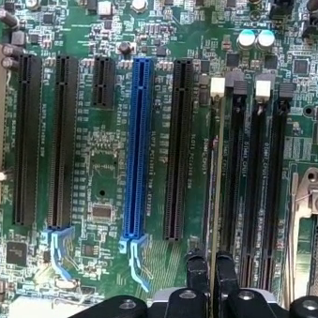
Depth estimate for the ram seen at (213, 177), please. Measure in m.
0.185 metres
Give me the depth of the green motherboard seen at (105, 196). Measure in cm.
19.8 centimetres
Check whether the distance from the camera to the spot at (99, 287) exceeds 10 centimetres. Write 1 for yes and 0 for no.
1
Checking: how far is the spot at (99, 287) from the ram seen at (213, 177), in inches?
3.4 inches
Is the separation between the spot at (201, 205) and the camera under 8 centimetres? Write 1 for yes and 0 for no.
0
